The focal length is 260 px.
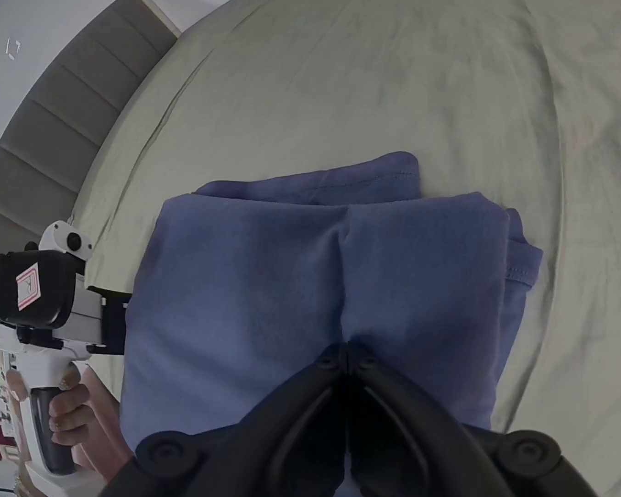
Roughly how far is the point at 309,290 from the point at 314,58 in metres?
0.21

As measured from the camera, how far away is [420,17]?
166 mm

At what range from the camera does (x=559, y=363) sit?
67mm

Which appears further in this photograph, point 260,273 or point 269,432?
point 260,273

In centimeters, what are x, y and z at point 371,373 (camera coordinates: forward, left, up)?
(7.9, -1.9, -4.2)

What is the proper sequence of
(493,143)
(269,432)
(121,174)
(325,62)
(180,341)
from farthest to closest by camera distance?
(121,174)
(325,62)
(180,341)
(493,143)
(269,432)

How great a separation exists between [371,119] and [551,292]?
13.9 centimetres

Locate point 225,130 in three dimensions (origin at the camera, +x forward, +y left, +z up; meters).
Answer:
(0.220, 0.082, 0.108)

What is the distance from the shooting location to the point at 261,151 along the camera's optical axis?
0.18m

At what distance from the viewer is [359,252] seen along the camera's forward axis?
0.372 ft

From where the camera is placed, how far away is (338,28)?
21.0 cm

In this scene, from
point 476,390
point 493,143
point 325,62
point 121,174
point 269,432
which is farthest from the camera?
point 121,174

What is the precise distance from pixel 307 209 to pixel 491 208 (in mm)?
86

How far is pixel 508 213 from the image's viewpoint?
9.4 cm

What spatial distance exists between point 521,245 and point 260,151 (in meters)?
0.18

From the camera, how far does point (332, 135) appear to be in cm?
15.8

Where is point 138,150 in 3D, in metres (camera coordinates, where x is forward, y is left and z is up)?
(0.337, 0.275, 0.148)

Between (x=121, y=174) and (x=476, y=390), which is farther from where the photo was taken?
(x=121, y=174)

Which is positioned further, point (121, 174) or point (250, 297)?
point (121, 174)

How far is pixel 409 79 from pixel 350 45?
0.09 metres

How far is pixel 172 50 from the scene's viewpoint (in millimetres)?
653

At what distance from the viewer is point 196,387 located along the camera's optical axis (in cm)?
13.9

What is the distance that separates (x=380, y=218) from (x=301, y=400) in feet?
0.27
